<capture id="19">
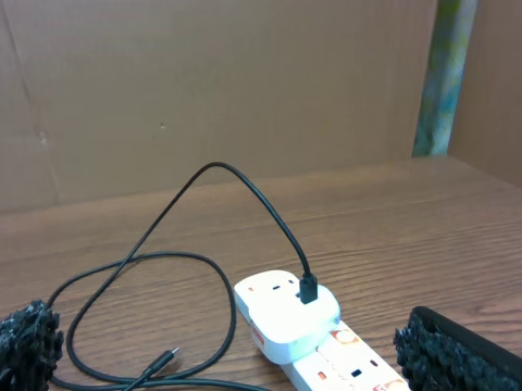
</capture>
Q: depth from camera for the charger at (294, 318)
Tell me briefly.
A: Somewhere near 10.4 in.
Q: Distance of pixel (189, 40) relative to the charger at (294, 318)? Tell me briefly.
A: It comes to 17.3 in.
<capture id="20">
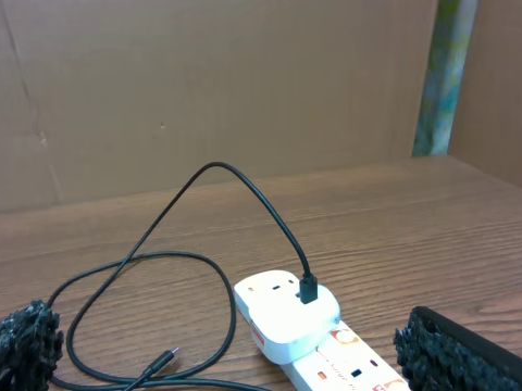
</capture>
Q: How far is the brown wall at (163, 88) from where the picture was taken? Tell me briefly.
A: I'd estimate 21.5 in.
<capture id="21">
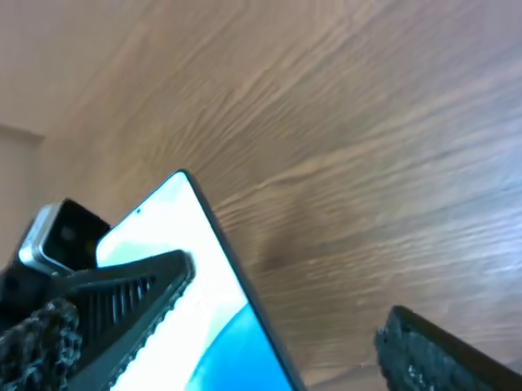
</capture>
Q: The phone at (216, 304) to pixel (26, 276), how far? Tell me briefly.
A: I'd say 4.0 in.
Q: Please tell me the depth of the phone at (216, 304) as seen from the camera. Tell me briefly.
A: Its depth is about 5.3 in.
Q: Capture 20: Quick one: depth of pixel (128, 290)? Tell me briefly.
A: 14.8 in from the camera.
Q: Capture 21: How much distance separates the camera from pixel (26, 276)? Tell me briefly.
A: 6.5 in or so.
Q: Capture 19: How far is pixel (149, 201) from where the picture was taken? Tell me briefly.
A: Roughly 22.5 in.
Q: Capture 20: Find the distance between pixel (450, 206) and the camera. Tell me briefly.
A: It's roughly 20.2 in from the lens.
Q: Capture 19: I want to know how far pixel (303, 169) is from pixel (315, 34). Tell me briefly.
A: I get 9.0 in.
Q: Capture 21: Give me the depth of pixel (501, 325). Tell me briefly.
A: The depth is 8.1 in.
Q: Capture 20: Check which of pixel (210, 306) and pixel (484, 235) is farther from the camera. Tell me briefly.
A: It would be pixel (484, 235).
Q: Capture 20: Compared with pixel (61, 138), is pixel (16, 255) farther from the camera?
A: no
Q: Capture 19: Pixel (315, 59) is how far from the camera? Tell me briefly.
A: The depth is 22.9 in.
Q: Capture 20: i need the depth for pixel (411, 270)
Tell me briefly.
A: About 15.4 in.
